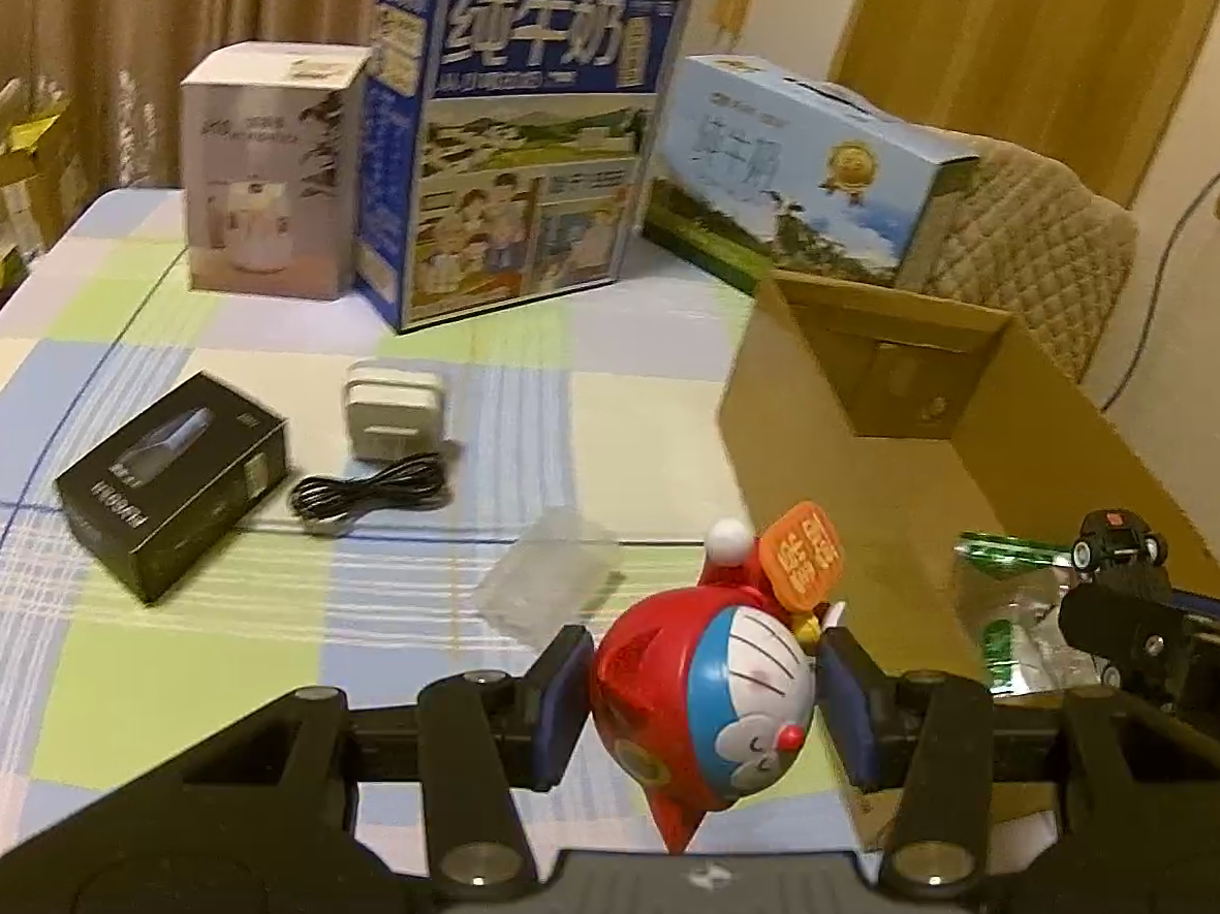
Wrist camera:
Q: Could you tell me the width of the toy at <704, 685>? Reply in plain English.
A: About 39 millimetres, judging by the image.
Q: How far is it from the toy at <704, 685> over to the carton at <513, 79>? Reply in plain English.
A: Close to 484 millimetres.
Q: Which has more distance from the camera: the toy at <704, 685> or the carton at <513, 79>? Reply in plain English.
A: The carton.
